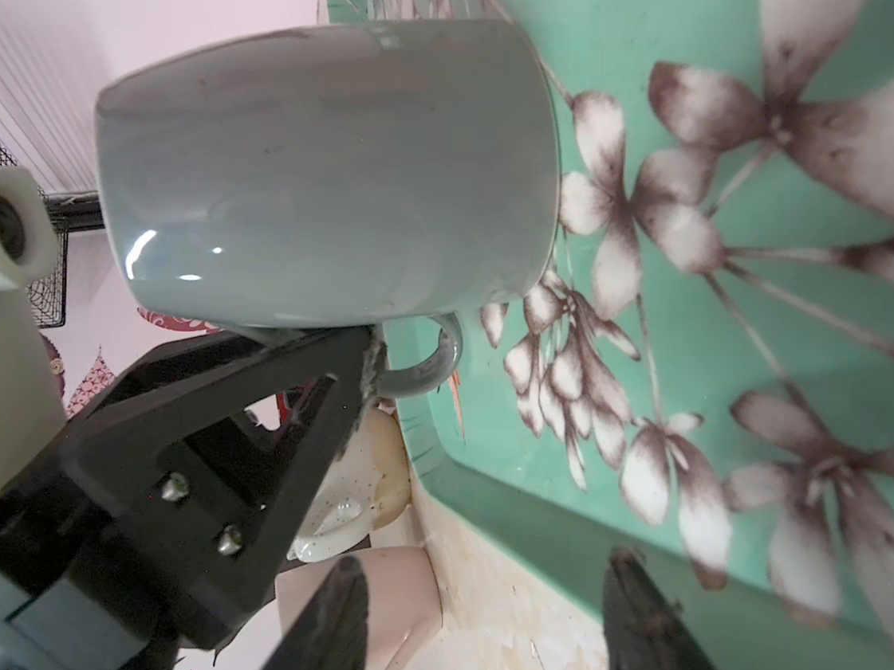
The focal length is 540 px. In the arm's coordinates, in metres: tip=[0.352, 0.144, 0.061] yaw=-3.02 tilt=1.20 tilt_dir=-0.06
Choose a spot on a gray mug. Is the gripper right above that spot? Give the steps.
Gray mug: pixel (330, 167)
Spot straight below the gripper: (699, 516)
Offset right in the picture ≈ -0.060 m
Offset up in the picture ≈ 0.064 m
Picture right, in the arm's axes = (cos(yaw), sin(yaw)) = (cos(-3.02), sin(-3.02)) = (-0.993, -0.121)
Picture up, in the arm's axes = (-sin(yaw), cos(yaw)) = (0.121, -0.993)
Move = offset right · picture right + offset up · picture up = -0.060 · (-0.993, -0.121) + 0.064 · (0.121, -0.993) = (0.067, -0.056) m
Target = tip + move = (0.352, 0.144) + (0.067, -0.056) = (0.419, 0.088) m
Distance to move = √(0.067² + (-0.056)²) = 0.087 m
Lined up (within 0.02 m)? 0.087 ≥ 0.02, so no
